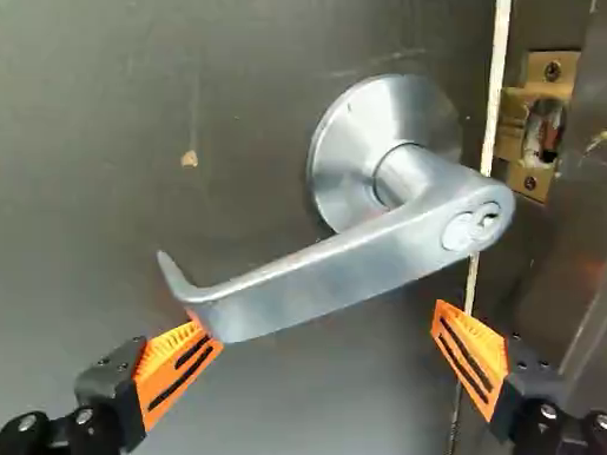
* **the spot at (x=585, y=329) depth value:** 4.7 inches
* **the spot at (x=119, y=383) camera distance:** 4.2 inches
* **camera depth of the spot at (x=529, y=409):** 3.8 inches
